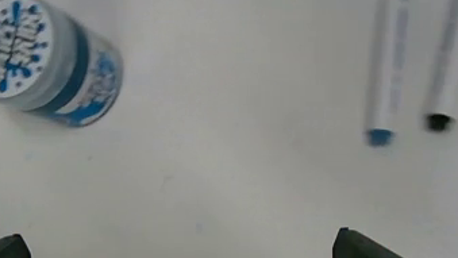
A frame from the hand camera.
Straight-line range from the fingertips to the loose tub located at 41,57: 7 inches.
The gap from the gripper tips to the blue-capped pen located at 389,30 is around 8 inches.
